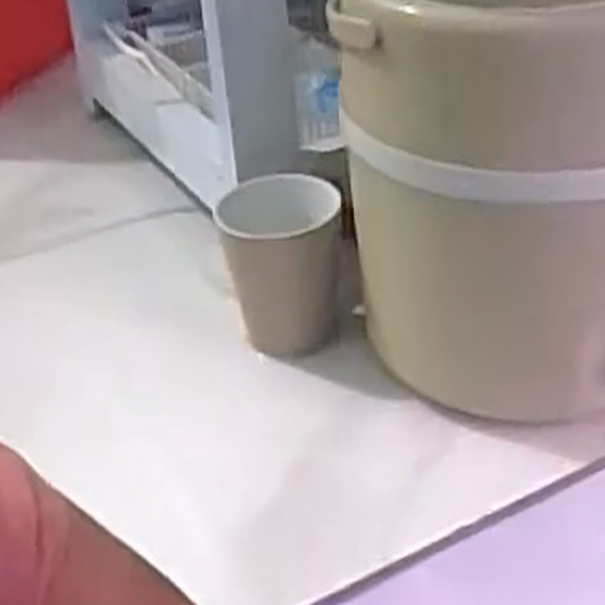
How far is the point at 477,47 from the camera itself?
56.8 cm

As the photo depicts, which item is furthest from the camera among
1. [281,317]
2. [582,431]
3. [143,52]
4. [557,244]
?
[143,52]

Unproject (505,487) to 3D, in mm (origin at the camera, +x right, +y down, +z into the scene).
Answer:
(111, 101, 631)

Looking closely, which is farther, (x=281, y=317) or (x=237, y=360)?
(x=281, y=317)

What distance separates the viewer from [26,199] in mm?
949

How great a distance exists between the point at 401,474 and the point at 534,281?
0.133 meters

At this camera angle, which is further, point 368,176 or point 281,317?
point 281,317

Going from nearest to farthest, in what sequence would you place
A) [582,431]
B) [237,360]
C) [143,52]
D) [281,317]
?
[582,431] → [237,360] → [281,317] → [143,52]

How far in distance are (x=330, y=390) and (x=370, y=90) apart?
7.52 inches

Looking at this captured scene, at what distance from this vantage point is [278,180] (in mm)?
748

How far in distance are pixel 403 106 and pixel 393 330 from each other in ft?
0.429

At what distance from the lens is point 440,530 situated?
24.59 inches

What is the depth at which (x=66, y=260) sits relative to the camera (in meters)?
0.886

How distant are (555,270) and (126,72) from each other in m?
0.497

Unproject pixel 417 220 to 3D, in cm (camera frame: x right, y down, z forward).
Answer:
(6.1, -4.4, 60.2)

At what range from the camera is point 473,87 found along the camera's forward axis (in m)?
0.604

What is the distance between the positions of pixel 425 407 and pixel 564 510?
6.44 inches

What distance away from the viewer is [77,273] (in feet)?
2.847

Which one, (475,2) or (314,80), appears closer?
(475,2)

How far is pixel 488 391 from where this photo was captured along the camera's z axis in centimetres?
67.0

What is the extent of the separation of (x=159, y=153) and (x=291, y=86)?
0.129 metres

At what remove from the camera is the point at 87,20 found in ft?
3.613

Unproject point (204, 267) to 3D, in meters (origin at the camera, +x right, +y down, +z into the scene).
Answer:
(-0.070, -0.025, 0.817)
